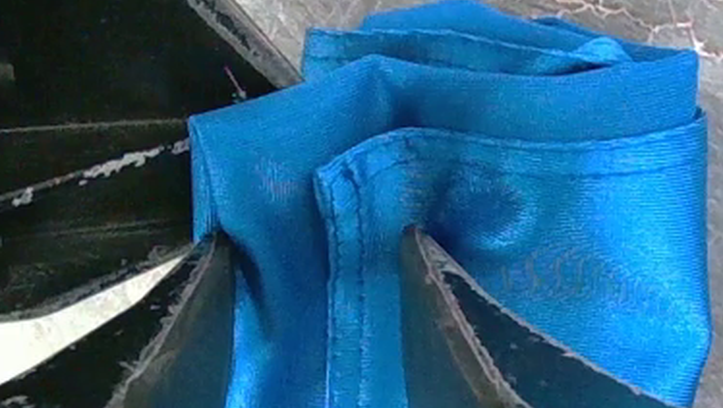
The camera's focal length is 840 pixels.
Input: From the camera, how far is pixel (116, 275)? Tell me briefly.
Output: Roughly 13.6 cm from the viewpoint.
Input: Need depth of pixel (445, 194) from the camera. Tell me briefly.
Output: Approximately 14.2 cm.
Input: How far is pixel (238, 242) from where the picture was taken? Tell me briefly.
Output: Estimated at 13.6 cm.
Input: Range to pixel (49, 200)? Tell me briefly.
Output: Its depth is about 12.4 cm.
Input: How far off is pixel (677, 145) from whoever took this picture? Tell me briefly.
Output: Maybe 13.2 cm.
